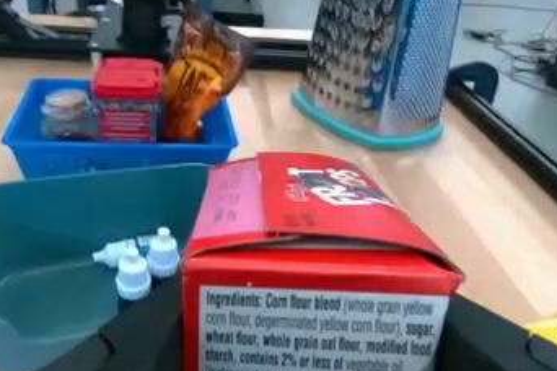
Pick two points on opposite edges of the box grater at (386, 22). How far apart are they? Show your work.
Actual size ≈ 12.9 cm
Opposite edges: (320, 11), (453, 35)
Apparent size = √((453 - 320)² + (35 - 11)²) = 135 px
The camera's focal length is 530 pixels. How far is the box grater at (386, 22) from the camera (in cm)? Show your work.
Distance = focal length × actual size / apparent size = 530 × 12.9 / 135 = 50.6 cm
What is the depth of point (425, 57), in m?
0.48
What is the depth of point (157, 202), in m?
0.33
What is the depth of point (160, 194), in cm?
32.5
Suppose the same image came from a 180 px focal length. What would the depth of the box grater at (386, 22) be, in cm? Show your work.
Distance = focal length × actual size / apparent size = 180 × 12.9 / 135 = 17.2 cm
